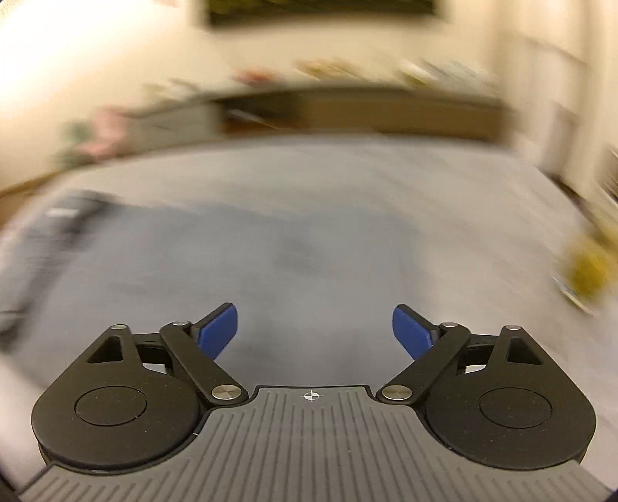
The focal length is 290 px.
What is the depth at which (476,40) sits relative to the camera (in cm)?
118.9

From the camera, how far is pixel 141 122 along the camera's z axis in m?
1.425

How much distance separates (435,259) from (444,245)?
3.3cm

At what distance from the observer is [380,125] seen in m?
1.380

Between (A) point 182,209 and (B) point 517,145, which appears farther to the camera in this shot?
(B) point 517,145

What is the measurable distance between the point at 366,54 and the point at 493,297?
1660 mm

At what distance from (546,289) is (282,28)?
5.808ft

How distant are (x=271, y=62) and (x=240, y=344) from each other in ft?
5.689

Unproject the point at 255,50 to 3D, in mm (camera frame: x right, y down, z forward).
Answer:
(-328, -1205, 1415)

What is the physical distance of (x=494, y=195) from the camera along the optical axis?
42.3 cm

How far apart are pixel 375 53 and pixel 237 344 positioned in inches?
68.79

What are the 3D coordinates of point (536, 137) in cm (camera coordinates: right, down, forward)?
(130.8, -66.2, 118.6)

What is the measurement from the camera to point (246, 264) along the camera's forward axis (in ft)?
1.057

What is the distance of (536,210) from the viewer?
1.269 ft

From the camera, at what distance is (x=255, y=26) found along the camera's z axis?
4.294ft

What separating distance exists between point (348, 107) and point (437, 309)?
4.416 ft

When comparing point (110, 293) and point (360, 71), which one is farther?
point (360, 71)

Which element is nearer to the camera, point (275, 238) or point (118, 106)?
point (275, 238)

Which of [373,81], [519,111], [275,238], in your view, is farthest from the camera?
[373,81]

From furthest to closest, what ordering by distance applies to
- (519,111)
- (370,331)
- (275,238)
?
(519,111) > (275,238) > (370,331)

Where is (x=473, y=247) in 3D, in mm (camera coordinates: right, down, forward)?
(207, -4, 322)

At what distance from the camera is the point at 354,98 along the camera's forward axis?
51.60 inches

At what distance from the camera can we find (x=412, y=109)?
1.305m
